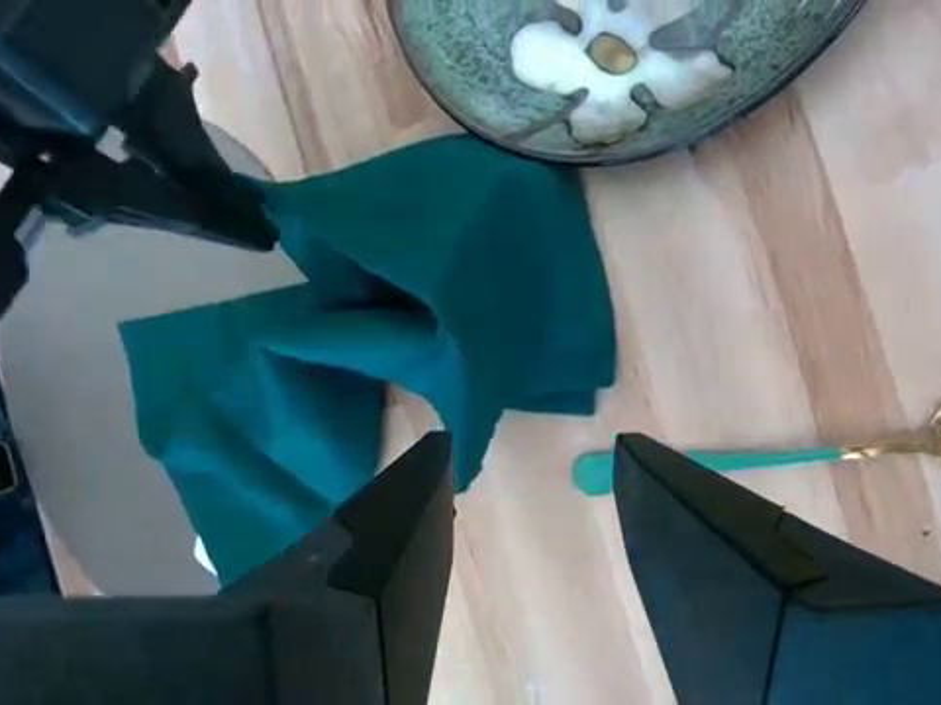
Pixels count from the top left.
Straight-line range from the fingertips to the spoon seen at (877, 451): 194 millimeters.
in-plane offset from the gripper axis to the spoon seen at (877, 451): 141 millimeters right; 63 millimeters down.
